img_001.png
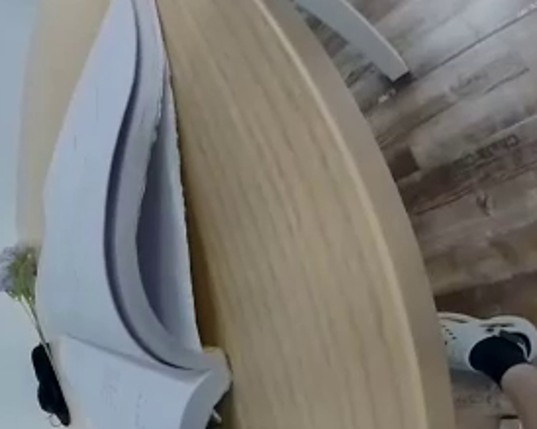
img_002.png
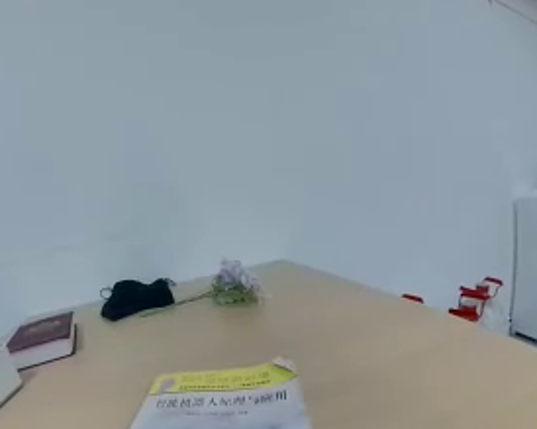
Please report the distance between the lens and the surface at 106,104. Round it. 96 centimeters
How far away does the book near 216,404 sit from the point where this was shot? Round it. 27 centimeters
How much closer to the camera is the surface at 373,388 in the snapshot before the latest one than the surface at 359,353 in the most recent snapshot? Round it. 33 centimeters
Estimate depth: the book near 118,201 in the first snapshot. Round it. 11 centimeters
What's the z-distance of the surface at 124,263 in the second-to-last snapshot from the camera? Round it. 10 centimeters
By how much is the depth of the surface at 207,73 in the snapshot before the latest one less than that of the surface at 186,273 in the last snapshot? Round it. 91 centimeters
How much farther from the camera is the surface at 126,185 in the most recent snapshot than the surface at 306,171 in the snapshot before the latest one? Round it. 89 centimeters
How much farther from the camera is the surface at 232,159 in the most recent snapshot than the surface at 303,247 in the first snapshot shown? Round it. 103 centimeters
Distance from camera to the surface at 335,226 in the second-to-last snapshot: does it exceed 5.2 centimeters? yes
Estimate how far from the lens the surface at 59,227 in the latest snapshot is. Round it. 87 centimeters
